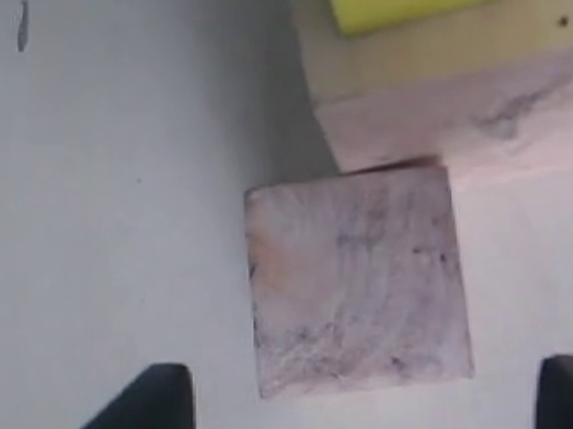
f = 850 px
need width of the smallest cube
I'd say 0.038 m.

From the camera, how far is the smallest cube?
0.155 m.

